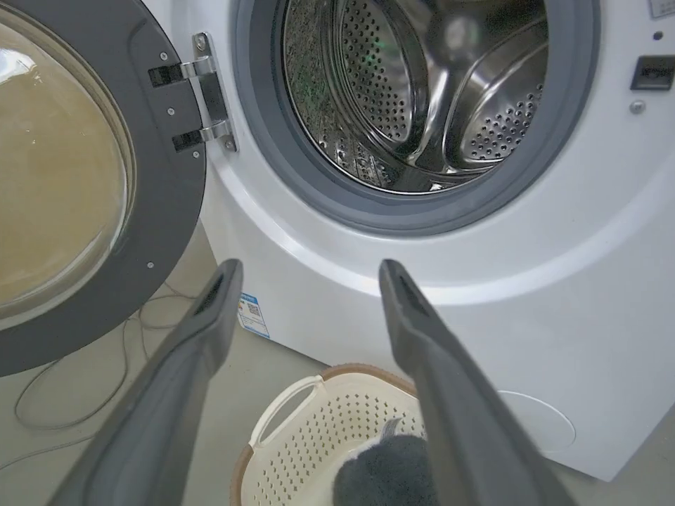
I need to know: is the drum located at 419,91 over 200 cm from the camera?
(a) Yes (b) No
b
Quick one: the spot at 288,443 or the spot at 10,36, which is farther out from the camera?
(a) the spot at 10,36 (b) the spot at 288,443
b
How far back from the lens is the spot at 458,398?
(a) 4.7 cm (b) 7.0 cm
b
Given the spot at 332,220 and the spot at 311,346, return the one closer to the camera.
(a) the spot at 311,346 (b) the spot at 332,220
b
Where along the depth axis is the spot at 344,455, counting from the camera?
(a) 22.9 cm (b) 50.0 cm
b
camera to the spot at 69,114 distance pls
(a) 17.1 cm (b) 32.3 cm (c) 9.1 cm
b
